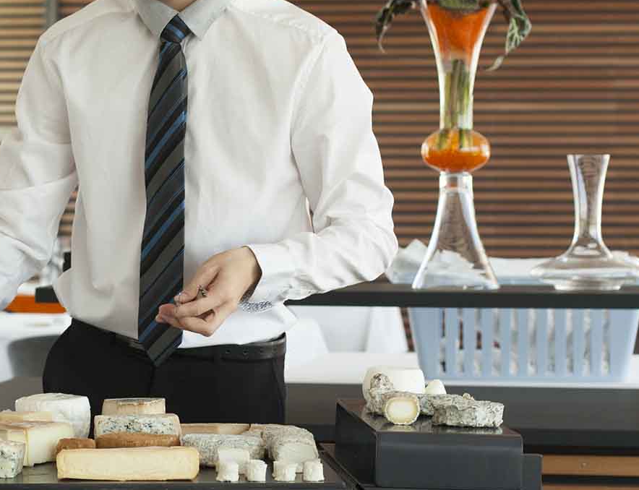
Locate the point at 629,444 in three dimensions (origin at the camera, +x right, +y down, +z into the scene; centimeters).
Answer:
(54, 35, 260)

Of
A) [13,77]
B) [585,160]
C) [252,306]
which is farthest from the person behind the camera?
[13,77]

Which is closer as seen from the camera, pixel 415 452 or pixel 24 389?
pixel 415 452

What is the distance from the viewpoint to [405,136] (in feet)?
29.8

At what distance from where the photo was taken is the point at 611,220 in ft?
29.3

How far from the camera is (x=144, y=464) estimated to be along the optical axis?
1.46 metres

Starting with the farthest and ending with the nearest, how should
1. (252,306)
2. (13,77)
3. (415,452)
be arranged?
(13,77)
(252,306)
(415,452)

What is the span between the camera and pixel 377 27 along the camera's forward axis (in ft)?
9.30

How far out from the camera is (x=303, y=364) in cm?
496

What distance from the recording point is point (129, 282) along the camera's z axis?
2038 mm

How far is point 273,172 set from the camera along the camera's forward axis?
2023 millimetres

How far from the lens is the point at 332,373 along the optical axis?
4.76 metres

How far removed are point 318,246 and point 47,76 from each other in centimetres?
50

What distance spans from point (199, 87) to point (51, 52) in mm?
216

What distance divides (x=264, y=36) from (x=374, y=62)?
279 inches

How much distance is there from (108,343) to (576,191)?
1039 mm

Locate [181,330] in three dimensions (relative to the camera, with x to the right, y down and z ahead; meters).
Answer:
(-0.18, 0.11, 2.00)

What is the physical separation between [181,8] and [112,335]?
46 cm

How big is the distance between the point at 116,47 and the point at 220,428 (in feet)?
2.13

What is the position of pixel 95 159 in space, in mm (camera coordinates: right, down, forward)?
(-303, -116, 2052)

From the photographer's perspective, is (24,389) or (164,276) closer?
(164,276)

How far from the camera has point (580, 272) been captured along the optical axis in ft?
8.93
